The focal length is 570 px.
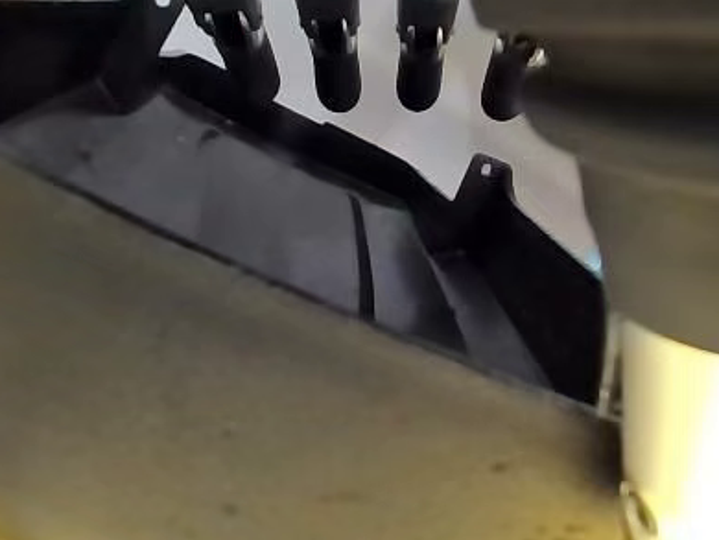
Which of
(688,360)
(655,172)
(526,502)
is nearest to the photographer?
(655,172)

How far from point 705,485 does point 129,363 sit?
0.299ft

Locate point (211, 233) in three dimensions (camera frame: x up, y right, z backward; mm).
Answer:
(14, -55, -214)

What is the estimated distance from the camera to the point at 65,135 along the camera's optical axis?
0.206 metres

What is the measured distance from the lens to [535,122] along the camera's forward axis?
2.86 inches

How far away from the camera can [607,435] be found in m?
0.106

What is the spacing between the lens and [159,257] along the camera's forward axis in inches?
3.34

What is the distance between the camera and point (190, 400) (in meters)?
0.094

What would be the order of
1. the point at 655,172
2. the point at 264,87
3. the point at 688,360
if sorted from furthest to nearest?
1. the point at 264,87
2. the point at 688,360
3. the point at 655,172

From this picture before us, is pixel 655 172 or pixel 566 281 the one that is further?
pixel 566 281

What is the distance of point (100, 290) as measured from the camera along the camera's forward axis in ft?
0.282

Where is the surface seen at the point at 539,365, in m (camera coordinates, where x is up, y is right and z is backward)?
(-0.037, 0.069, -0.224)

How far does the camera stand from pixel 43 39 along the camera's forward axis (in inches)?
7.09

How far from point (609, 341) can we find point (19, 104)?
0.182 meters

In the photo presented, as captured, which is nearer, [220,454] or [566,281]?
[220,454]

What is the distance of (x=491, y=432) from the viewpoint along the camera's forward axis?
0.328 feet

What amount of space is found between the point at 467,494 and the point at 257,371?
0.043 metres

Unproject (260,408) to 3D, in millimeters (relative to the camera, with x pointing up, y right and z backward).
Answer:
(-22, -16, -95)

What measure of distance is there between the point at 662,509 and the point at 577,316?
0.393 ft

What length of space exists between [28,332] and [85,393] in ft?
0.043

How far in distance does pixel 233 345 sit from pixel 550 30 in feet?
0.203

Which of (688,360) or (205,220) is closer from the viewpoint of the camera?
(688,360)

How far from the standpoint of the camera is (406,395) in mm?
95
